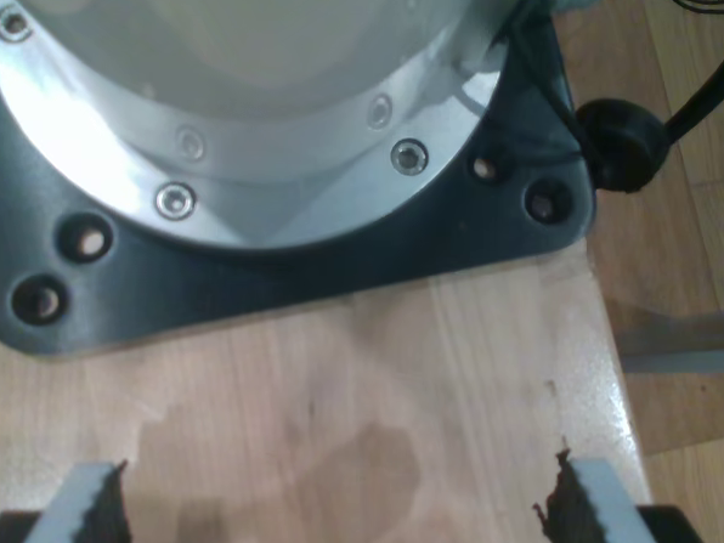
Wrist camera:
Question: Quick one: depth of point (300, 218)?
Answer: 15.6 cm

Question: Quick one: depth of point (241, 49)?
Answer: 7.8 cm

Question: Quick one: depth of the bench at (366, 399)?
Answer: 18.1 cm

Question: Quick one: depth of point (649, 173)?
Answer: 19.2 cm

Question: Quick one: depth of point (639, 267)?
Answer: 101.1 cm

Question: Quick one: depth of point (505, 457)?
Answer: 18.3 cm

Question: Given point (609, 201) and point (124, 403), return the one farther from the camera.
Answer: point (609, 201)

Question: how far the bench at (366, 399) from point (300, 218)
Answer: 5.1 cm

